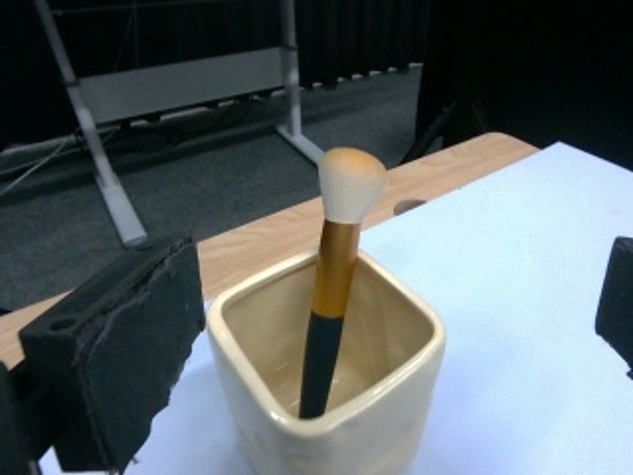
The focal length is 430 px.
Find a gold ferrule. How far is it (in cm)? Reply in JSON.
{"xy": [341, 234], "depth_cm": 19.8}
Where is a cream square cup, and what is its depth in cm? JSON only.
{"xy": [361, 440], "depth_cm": 16.4}
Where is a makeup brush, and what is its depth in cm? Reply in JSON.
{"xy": [353, 173], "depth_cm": 19.2}
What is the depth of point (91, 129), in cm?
137.5
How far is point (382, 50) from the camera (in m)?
2.474
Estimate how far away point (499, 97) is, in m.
1.325
